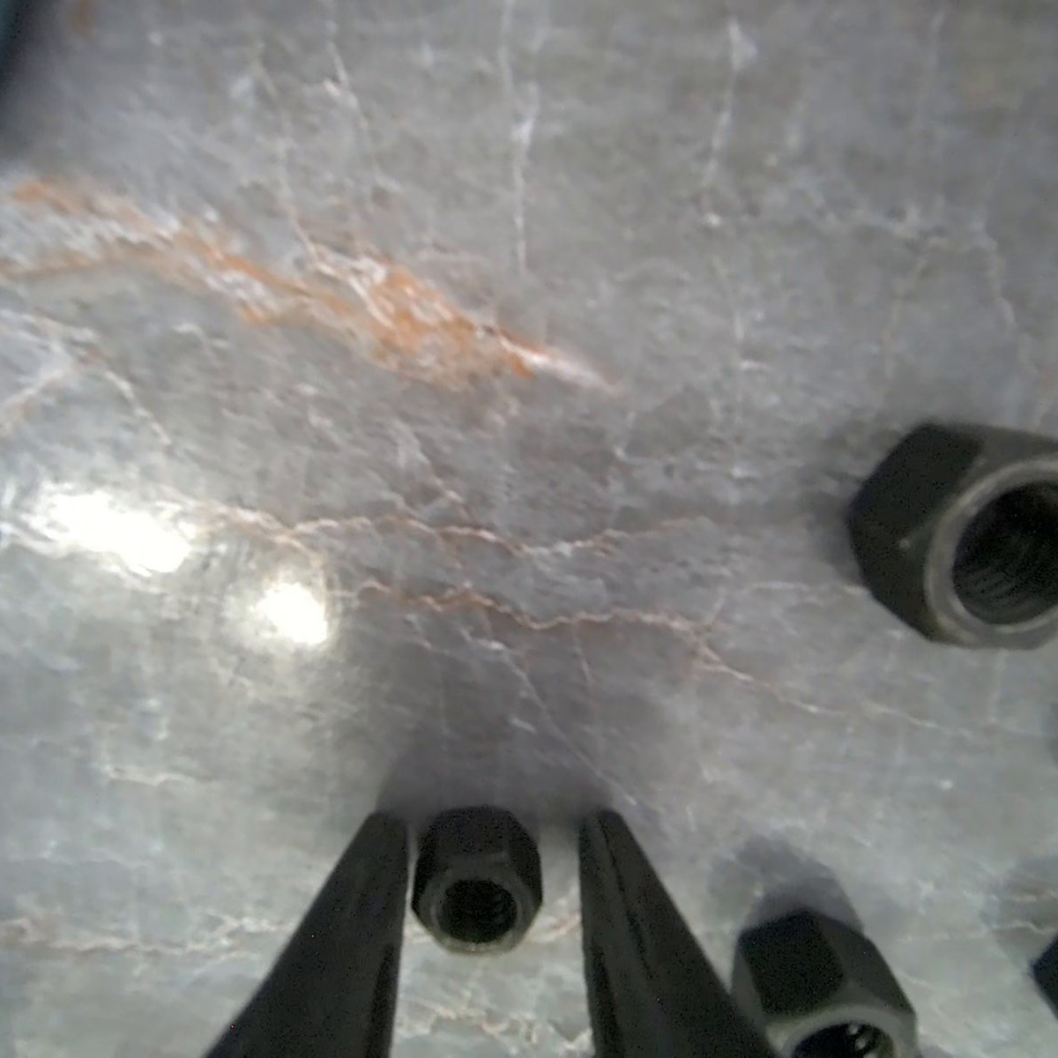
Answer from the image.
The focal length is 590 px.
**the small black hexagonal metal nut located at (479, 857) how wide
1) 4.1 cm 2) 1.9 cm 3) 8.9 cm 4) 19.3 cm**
2

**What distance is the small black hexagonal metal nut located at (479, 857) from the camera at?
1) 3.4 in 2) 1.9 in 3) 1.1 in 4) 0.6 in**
1

